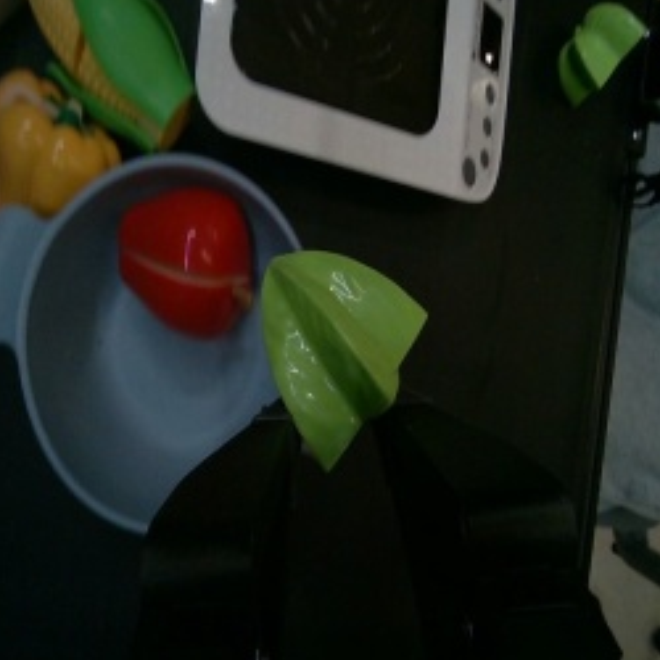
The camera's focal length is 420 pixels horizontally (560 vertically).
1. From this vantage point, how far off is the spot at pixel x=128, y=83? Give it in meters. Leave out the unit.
0.206
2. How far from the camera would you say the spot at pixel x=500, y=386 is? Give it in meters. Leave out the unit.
0.309
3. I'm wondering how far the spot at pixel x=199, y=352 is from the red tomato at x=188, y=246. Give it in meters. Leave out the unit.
0.062
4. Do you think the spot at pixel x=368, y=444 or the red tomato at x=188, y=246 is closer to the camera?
red tomato at x=188, y=246
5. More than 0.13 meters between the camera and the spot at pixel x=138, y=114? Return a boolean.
True
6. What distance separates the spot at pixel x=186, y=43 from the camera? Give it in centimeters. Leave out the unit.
23.6
